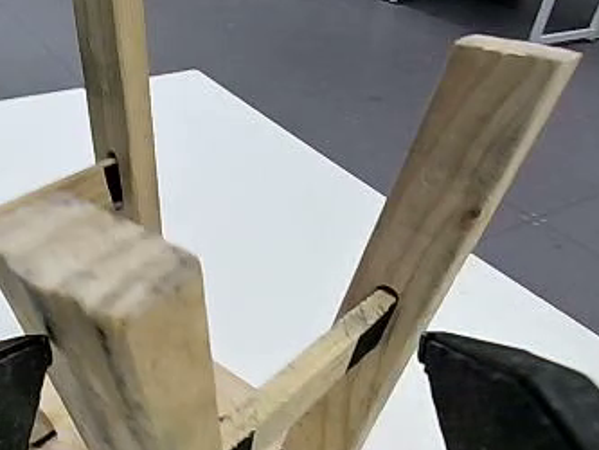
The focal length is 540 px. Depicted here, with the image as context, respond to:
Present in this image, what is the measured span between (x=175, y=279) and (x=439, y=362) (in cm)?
4.9

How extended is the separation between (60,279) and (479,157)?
0.353 feet

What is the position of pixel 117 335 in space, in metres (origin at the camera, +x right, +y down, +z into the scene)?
(-0.029, 0.018, 0.084)

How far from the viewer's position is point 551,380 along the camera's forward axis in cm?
7.0

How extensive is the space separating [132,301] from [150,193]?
0.182 metres

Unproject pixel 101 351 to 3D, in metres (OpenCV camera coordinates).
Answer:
(-0.034, 0.022, 0.090)

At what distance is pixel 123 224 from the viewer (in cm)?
10.0

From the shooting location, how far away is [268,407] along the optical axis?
0.137 metres

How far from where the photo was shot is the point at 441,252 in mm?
166

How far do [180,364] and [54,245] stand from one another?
0.031 m

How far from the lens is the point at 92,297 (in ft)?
0.278

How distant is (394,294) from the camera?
18.0 cm

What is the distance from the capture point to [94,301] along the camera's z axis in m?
0.084

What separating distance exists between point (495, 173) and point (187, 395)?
0.314ft

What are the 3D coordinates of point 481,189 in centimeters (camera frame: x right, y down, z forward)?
(4.7, -0.8, 15.2)

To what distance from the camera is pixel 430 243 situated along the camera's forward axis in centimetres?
16.7

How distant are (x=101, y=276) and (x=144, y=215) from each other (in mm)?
179

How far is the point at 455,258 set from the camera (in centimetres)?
16.5
